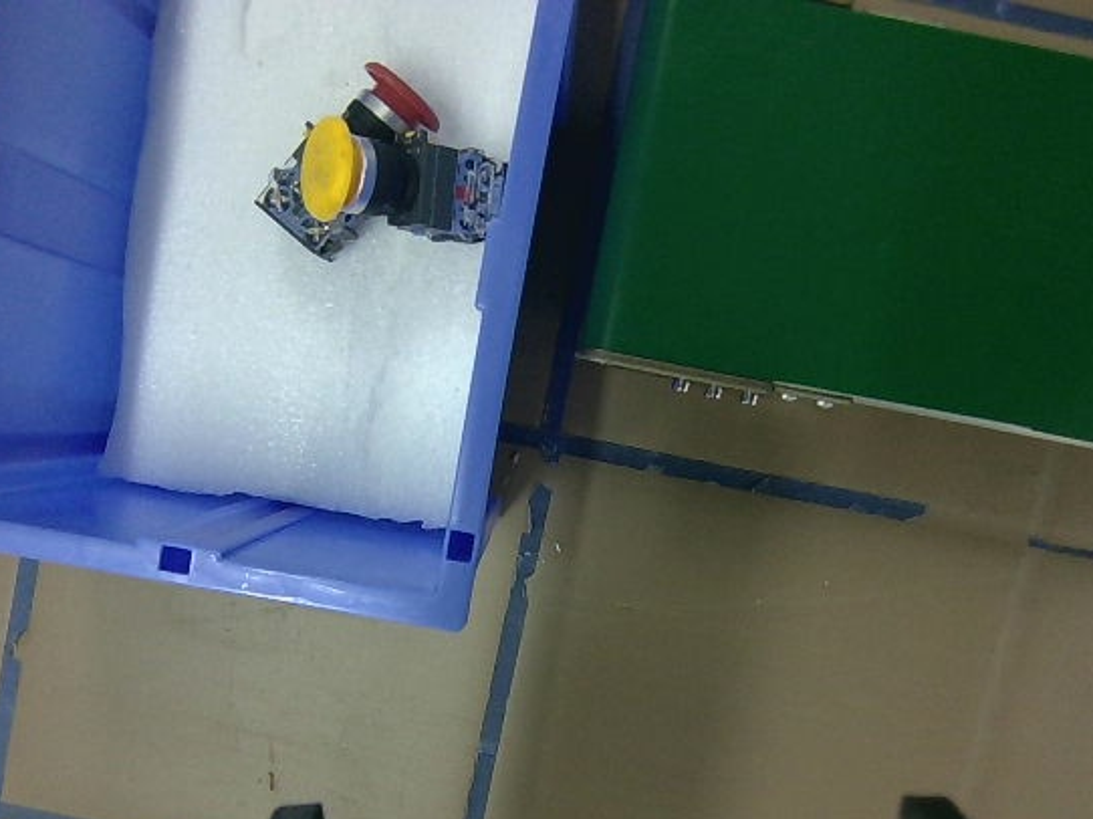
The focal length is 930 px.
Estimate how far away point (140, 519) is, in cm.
35.5
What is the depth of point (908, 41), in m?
0.36
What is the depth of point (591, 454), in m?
0.44
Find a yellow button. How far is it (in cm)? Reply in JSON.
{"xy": [331, 152], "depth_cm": 35.0}
